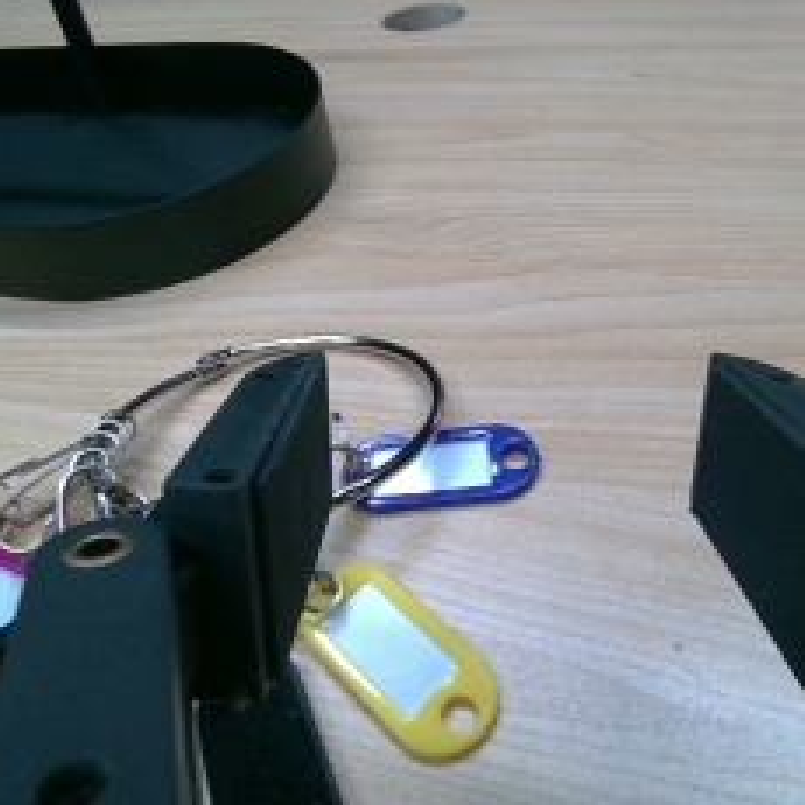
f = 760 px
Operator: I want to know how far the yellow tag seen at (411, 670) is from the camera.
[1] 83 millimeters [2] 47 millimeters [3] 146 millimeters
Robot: 3
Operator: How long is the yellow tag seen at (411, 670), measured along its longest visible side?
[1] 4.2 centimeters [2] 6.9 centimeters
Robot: 1
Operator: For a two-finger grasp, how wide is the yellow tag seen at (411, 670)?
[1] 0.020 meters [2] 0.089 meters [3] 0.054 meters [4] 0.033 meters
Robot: 1
